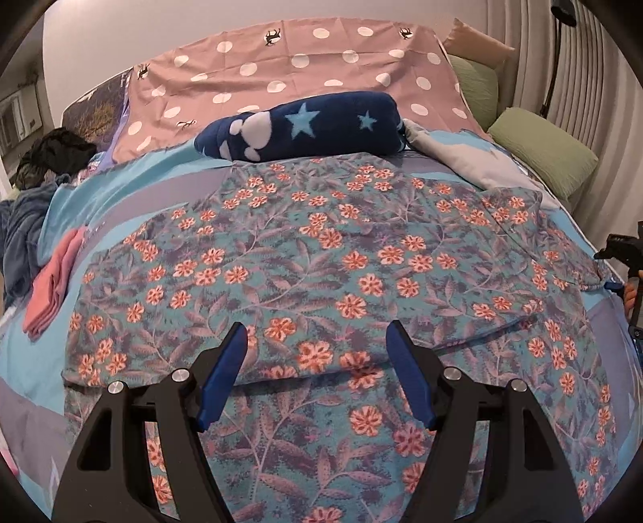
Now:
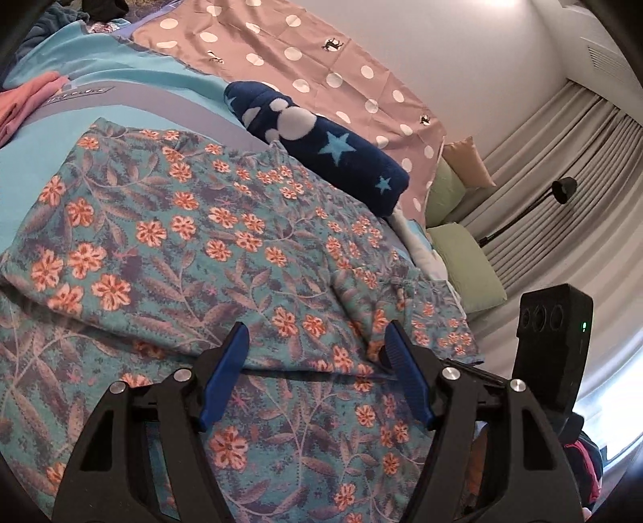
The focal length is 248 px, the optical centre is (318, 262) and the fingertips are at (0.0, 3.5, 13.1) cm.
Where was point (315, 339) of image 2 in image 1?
[278, 344]
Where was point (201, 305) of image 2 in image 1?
[167, 350]
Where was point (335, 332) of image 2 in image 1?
[308, 326]
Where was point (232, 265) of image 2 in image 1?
[191, 305]
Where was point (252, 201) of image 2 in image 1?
[209, 237]
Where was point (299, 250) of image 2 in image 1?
[266, 253]
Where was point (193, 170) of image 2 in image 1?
[158, 246]
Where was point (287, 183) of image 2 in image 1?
[257, 191]
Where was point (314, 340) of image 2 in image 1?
[275, 345]
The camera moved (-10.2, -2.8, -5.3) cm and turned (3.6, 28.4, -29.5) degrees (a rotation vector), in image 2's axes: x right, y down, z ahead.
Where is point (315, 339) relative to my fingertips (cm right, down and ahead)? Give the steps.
Match in image 1: (278, 344)
Lens distortion: small
With the camera's turn undone = (278, 344) rotated by (-3.6, -28.4, 29.5) degrees = (73, 310)
Parallax in x = 73 - 315 = -242 px
Pixels from centre = 73 - 318 = -245 px
Depth = (focal length · move right - pixels from centre · move ahead) / parallax = (248 · (-10.2) - (-245) · (-5.3)) / (-242) = (-2529.6 - 1298.5) / (-242) = -3828.1 / (-242) = 15.8 cm
Right of the camera ≈ -0.2 cm
Down from the camera ≈ 5.1 cm
Offset = (right, down, depth) - fingertips = (-0.2, 5.1, 15.8) - (0.0, 3.5, 13.1) = (-0.2, 1.6, 2.7) cm
Between the fingers? no
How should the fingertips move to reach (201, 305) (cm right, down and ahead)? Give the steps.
Match in image 1: (167, 350)
Lens distortion: too large to triangulate
Depth ≈ 11.7 cm
Right of the camera ≈ -6.1 cm
Down from the camera ≈ 2.2 cm
Offset = (right, down, depth) - fingertips = (-6.1, 2.2, 11.7) - (0.0, 3.5, 13.1) = (-6.1, -1.3, -1.4) cm
Between the fingers? no
